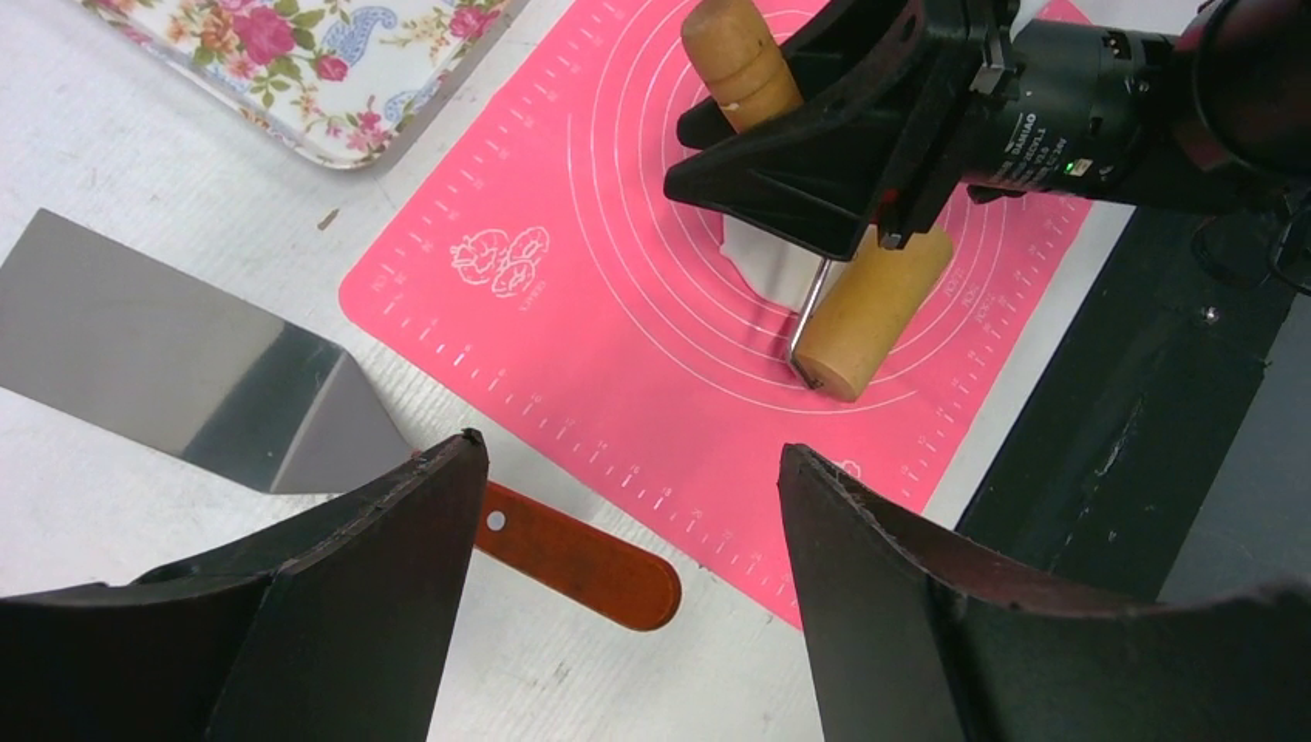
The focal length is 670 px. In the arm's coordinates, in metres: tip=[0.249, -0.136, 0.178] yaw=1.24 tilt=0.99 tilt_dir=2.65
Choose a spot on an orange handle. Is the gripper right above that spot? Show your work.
Orange handle: at (589, 565)
Going straight down, the gripper lands at: (556, 445)
Gap right in the image ≈ 0.004 m
Gap up in the image ≈ -0.040 m
Image right, in the arm's axes = (cos(yaw), sin(yaw)) = (cos(1.24), sin(1.24)) = (0.325, 0.946)
Image up, in the arm's axes = (-sin(yaw), cos(yaw)) = (-0.946, 0.325)
Move = gap right × image right + gap up × image up = 0.004 × (0.325, 0.946) + (-0.040) × (-0.946, 0.325) = (0.039, -0.009) m
Goal = tip + move = (0.249, -0.136) + (0.039, -0.009) = (0.288, -0.145) m
Length of the move = √(0.039² + (-0.009)²) = 0.040 m
Lined up (within 0.02 m)? 0.040 ≥ 0.02, so no
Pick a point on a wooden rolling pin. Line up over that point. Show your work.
Wooden rolling pin: at (880, 289)
Going straight down, the gripper lands at: (556, 445)
Gap right in the image ≈ 0.149 m
Gap up in the image ≈ 0.075 m
Image right, in the arm's axes = (cos(yaw), sin(yaw)) = (cos(1.24), sin(1.24)) = (0.325, 0.946)
Image up, in the arm's axes = (-sin(yaw), cos(yaw)) = (-0.946, 0.325)
Move = gap right × image right + gap up × image up = 0.149 × (0.325, 0.946) + 0.075 × (-0.946, 0.325) = (-0.023, 0.165) m
Goal = tip + move = (0.249, -0.136) + (-0.023, 0.165) = (0.226, 0.029) m
Length of the move = √((-0.023)² + 0.165²) = 0.167 m
Lined up before the move (within 0.02 m)? 0.167 ≥ 0.02, so no
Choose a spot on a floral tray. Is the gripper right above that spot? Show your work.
Floral tray: at (330, 68)
Going straight down, the gripper lands at: (556, 445)
Gap right in the image ≈ -0.107 m
Gap up in the image ≈ 0.169 m
Image right, in the arm's axes = (cos(yaw), sin(yaw)) = (cos(1.24), sin(1.24)) = (0.325, 0.946)
Image up, in the arm's axes = (-sin(yaw), cos(yaw)) = (-0.946, 0.325)
Move = gap right × image right + gap up × image up = -0.107 × (0.325, 0.946) + 0.169 × (-0.946, 0.325) = (-0.195, -0.046) m
Goal = tip + move = (0.249, -0.136) + (-0.195, -0.046) = (0.054, -0.182) m
Length of the move = √((-0.195)² + (-0.046)²) = 0.200 m
Lined up (within 0.02 m)? 0.200 ≥ 0.02, so no
